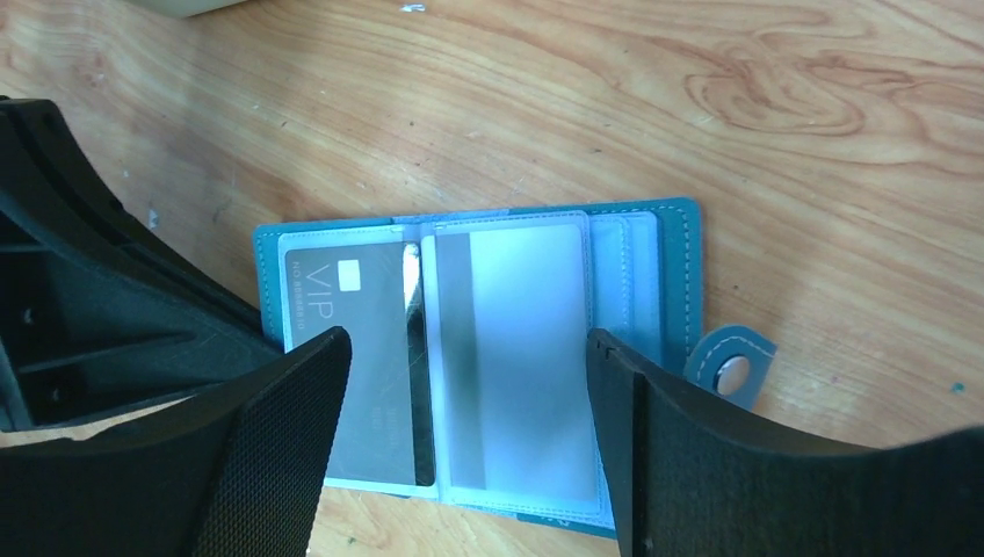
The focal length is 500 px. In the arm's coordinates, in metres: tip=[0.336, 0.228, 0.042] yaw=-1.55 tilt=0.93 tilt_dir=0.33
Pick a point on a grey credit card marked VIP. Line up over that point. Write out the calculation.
Grey credit card marked VIP: pixel (342, 279)
Going straight down, the gripper lands at: (485, 336)
Error right in the image ≈ -0.054 m
Error up in the image ≈ 0.019 m
Image right, in the arm's axes = (cos(yaw), sin(yaw)) = (cos(-1.55), sin(-1.55)) = (0.021, -1.000)
Image up, in the arm's axes = (-sin(yaw), cos(yaw)) = (1.000, 0.021)
Move = error right × image right + error up × image up = -0.054 × (0.021, -1.000) + 0.019 × (1.000, 0.021) = (0.018, 0.054) m
Goal = tip + move = (0.336, 0.228) + (0.018, 0.054) = (0.354, 0.282) m
Distance to move = √(0.018² + 0.054²) = 0.057 m
Lined up before moving (within 0.02 m)? 0.057 ≥ 0.02, so no
